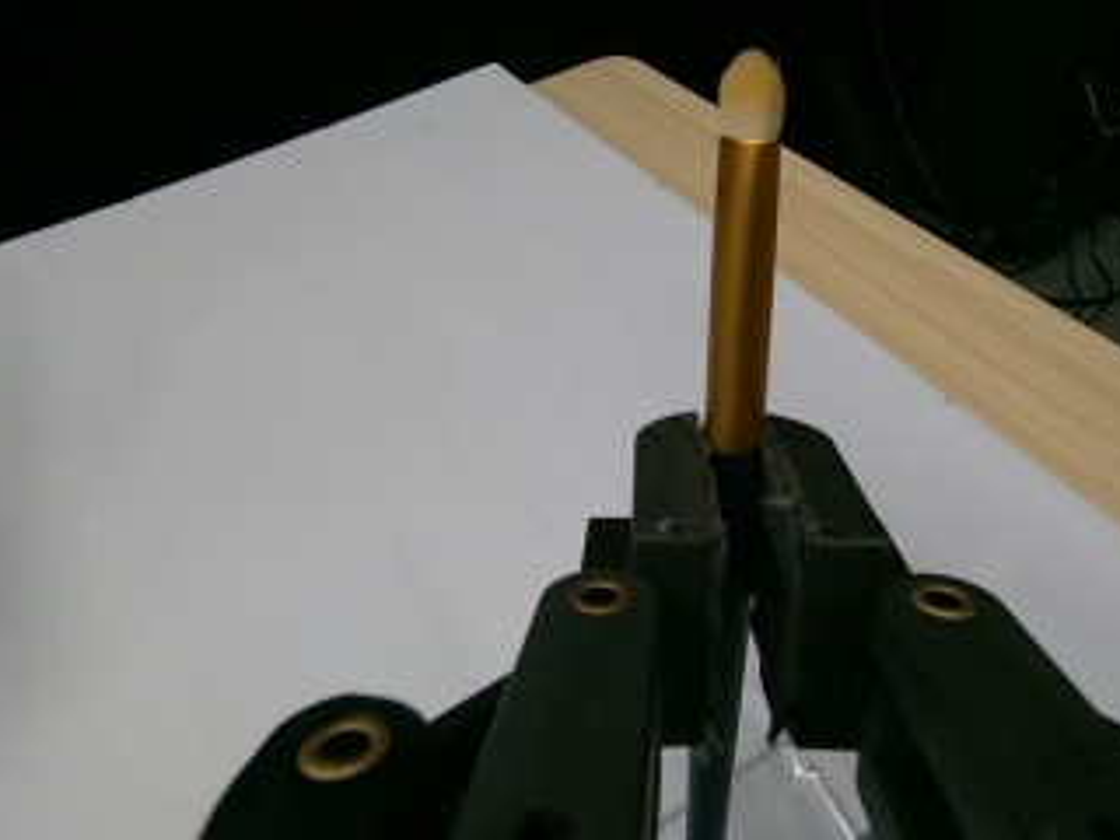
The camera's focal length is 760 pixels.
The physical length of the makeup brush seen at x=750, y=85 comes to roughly 4.6 cm.
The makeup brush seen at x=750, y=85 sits 8.4 cm from the camera.
